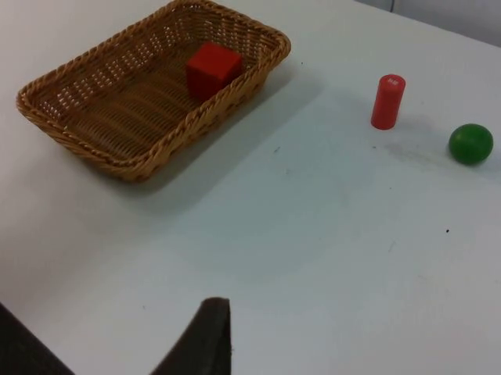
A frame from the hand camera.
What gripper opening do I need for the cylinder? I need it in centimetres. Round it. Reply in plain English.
3 centimetres wide.
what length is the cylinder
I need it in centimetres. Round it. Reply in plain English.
6 centimetres end to end.
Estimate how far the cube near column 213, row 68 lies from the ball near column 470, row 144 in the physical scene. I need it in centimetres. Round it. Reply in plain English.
My estimate is 30 centimetres.
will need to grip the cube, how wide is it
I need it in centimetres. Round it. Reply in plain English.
That'd be about 7 centimetres.
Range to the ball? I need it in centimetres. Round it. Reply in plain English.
51 centimetres from the camera.
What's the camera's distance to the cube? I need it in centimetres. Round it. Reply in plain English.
Roughly 56 centimetres from the viewpoint.
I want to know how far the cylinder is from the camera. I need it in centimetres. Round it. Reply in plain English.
It's roughly 55 centimetres from the lens.
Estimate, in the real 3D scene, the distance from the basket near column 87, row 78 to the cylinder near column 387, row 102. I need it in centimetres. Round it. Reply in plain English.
36 centimetres or so.
